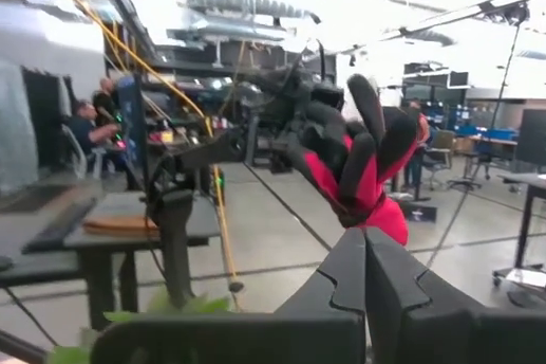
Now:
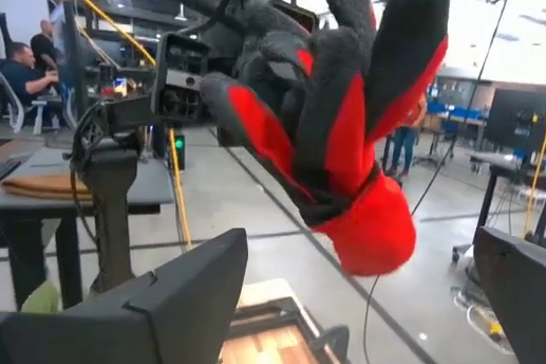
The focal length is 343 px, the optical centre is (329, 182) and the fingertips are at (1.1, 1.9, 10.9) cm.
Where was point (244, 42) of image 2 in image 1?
[295, 111]
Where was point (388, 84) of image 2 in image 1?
[390, 154]
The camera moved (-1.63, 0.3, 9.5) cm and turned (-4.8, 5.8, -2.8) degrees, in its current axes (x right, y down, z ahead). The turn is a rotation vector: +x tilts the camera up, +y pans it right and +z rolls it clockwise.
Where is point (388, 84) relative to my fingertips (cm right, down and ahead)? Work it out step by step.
Match in image 1: (390, 154)
Lens distortion: small
Corrected for the turn = (390, 154) rotated by (4.8, -5.8, 2.8) degrees = (357, 128)
Disparity in y = 128 − 84 = 44 px
Pixels from centre = 128 − 182 = -54 px
Depth = (focal length × move down − pixels from centre × move ahead) / disparity = (343 × 0.3 − (-54) × 9.5) / 44 = (102.9 − (-513)) / 44 = 615.9 / 44 = 14.0 cm
Right of the camera = (x − centre x) × depth / focal length = (388 − 329) × 14.0 / 343 = 2.4 cm
Down from the camera = (y − centre y) × depth / focal length = (84 − 182) × 14.0 / 343 = -4.0 cm
From the fingertips = (right, down, depth) − fingertips = (2.4, -4.0, 14.0) − (1.1, 1.9, 10.9) = (1.3, -5.9, 3.1) cm
Is that point where the fingertips would close? no
